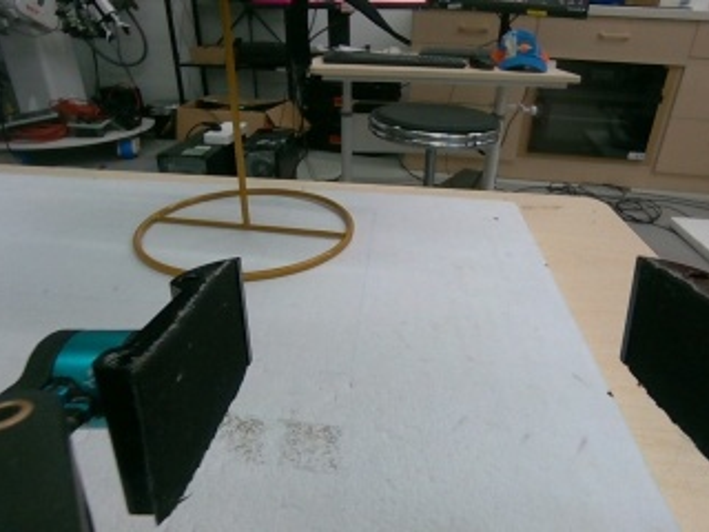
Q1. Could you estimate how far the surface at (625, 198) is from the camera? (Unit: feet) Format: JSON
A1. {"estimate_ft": 7.6}

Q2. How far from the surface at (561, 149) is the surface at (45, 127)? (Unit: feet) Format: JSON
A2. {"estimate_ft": 8.9}

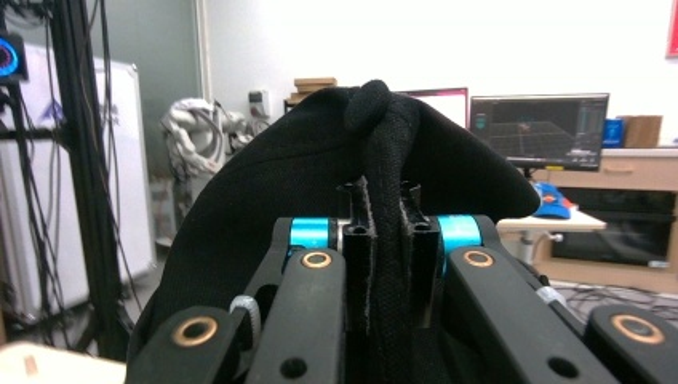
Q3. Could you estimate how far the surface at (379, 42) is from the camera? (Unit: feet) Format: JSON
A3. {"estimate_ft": 9.2}

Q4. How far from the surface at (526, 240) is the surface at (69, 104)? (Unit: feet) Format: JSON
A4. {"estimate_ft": 6.4}

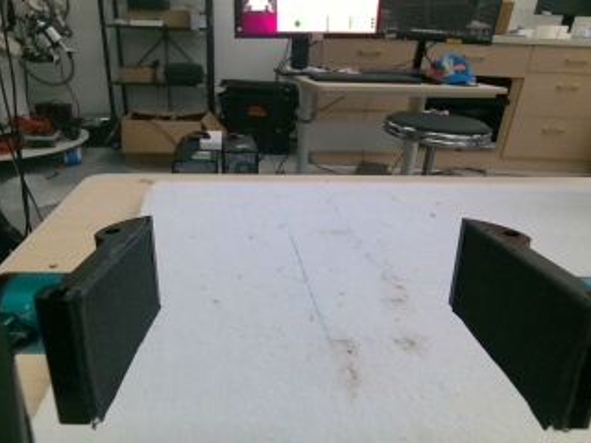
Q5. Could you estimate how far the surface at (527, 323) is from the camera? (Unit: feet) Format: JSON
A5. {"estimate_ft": 0.3}

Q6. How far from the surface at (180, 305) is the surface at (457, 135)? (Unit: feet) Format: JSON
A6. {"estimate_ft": 3.6}

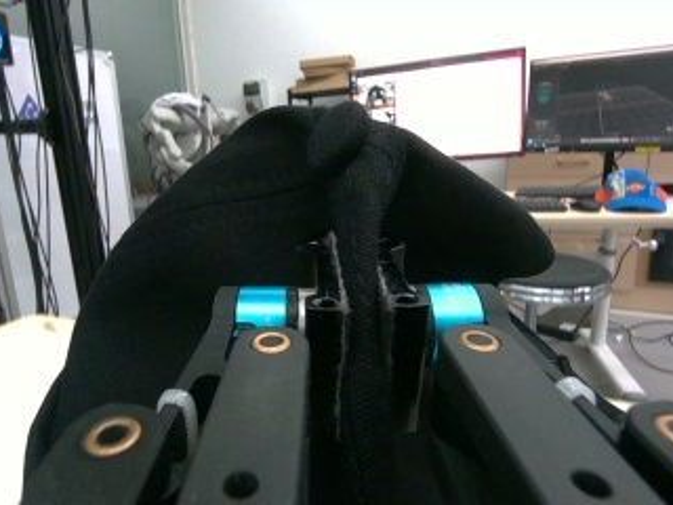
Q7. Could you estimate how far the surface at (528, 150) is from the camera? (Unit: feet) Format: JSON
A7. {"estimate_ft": 5.7}

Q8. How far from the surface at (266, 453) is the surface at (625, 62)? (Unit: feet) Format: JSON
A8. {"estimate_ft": 6.2}

